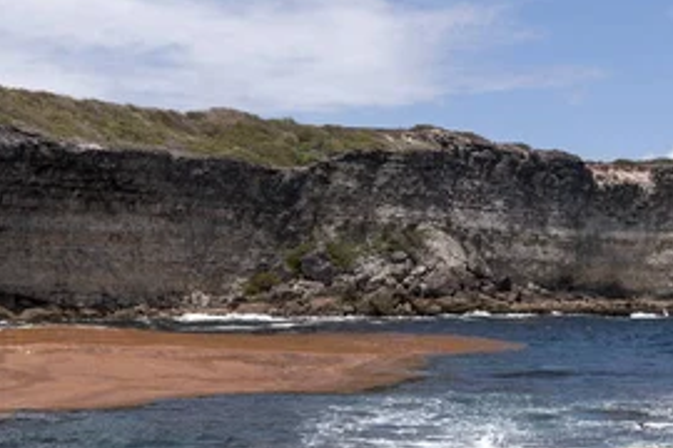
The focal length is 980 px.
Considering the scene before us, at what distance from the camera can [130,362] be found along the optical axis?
4581cm

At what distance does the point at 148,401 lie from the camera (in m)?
34.3

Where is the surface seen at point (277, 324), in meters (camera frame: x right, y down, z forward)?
(-4.58, 7.92, 75.87)

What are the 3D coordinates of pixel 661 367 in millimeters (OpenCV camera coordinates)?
(16069, 7140, 48609)

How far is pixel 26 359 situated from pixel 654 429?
28.8 m

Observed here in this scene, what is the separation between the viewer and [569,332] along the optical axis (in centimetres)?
7213

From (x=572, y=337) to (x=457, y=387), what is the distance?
3028 centimetres

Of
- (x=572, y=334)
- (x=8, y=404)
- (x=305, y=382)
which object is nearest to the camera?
(x=8, y=404)

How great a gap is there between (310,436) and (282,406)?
6180mm

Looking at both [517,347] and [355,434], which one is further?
[517,347]

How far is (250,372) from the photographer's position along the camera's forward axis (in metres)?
44.1

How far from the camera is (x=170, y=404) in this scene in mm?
33701

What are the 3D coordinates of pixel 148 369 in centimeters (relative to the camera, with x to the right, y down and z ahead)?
(-853, 662, 4375)

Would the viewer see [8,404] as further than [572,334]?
No

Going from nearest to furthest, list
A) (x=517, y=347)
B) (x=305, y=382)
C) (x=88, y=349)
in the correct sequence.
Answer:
(x=305, y=382)
(x=88, y=349)
(x=517, y=347)

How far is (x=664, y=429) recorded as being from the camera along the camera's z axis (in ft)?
96.4

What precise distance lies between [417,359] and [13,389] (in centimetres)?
2169

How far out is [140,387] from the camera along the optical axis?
38.4 meters

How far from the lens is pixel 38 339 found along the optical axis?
5590 cm

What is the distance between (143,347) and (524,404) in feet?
82.0

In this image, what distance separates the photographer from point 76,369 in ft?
140

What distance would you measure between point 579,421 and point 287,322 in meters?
49.9
